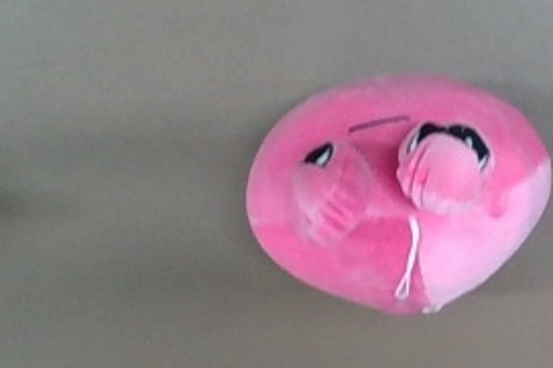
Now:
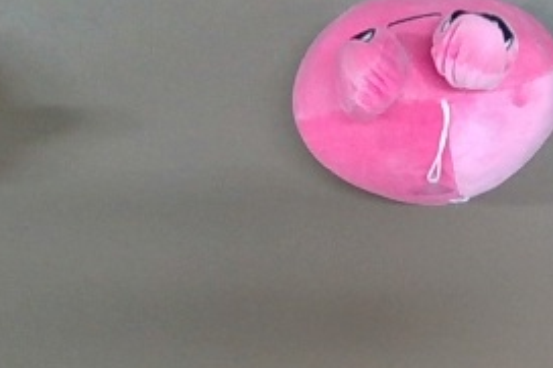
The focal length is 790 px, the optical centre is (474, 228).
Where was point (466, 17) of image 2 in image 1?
[436, 136]
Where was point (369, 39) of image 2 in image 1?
[325, 161]
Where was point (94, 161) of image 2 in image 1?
[32, 250]
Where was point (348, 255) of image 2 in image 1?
[313, 348]
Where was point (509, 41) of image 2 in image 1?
[484, 159]
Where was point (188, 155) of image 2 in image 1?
[135, 243]
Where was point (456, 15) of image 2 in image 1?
[425, 131]
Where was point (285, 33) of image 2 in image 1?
[240, 112]
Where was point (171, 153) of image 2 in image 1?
[117, 241]
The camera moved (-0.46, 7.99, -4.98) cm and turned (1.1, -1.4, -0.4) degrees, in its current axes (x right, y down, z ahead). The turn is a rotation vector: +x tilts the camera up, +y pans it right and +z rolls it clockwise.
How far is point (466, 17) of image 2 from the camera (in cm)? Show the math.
Same point in image 1: (436, 136)
Lens distortion: small
With the camera's turn undone = (436, 136) rotated by (-1.1, 1.4, 0.4) degrees = (456, 151)
Parallax in y = 151 - 17 = 134 px
Pixels from centre = 151 - 228 = -77 px
Depth = (focal length * move down - pixels from centre * move ahead) / parallax = (790 * 7.99 - (-77) * (-4.98)) / 134 = (6312.1 - 383.46) / 134 = 5928.64 / 134 = 44.2 cm
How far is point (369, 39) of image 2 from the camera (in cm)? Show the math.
Same point in image 1: (325, 161)
Lens distortion: small
With the camera's turn undone = (325, 161) rotated by (-1.1, 1.4, 0.4) degrees = (346, 176)
Parallax in y = 176 - 39 = 137 px
Pixels from centre = 176 - 228 = -52 px
Depth = (focal length * move down - pixels from centre * move ahead) / parallax = (790 * 7.99 - (-52) * (-4.98)) / 137 = (6312.1 - 258.96) / 137 = 6053.14 / 137 = 44.2 cm
